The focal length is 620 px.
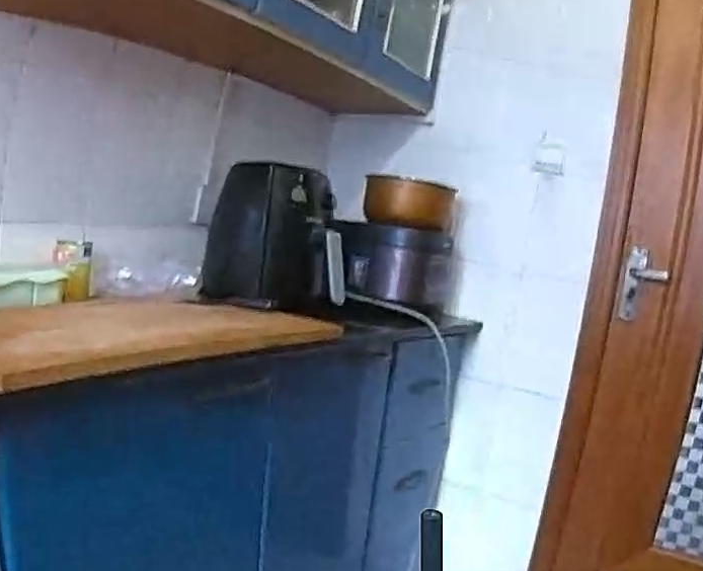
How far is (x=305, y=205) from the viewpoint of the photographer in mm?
1230

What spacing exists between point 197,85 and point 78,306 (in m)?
0.628

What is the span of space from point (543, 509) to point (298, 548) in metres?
0.737

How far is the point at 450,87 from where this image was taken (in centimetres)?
164.4

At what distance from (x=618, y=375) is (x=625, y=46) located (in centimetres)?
84.3

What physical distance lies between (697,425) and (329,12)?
4.053 ft

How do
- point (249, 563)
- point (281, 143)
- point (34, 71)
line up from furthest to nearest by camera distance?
point (281, 143) > point (34, 71) > point (249, 563)

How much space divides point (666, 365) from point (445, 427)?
0.581m

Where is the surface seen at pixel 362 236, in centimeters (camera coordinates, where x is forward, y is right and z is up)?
(145.8, 2.3, 11.5)

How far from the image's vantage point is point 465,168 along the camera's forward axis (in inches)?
63.66

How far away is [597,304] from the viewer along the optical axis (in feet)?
4.676

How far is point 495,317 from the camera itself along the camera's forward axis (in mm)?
1565

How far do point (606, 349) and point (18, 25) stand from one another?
1.441 metres

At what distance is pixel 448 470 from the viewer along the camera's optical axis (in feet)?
5.308

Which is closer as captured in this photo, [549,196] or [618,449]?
[618,449]

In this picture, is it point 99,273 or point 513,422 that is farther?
point 513,422

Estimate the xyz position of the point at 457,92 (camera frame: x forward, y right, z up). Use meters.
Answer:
(1.634, 0.267, 0.533)

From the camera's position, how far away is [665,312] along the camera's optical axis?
1.341 m

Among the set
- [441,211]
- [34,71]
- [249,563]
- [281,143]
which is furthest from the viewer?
[281,143]

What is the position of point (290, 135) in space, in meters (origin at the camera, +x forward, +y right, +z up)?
(1.659, -0.169, 0.410)

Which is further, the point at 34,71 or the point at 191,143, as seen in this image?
the point at 191,143

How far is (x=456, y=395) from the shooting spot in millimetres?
1612

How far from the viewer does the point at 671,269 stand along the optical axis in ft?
4.387
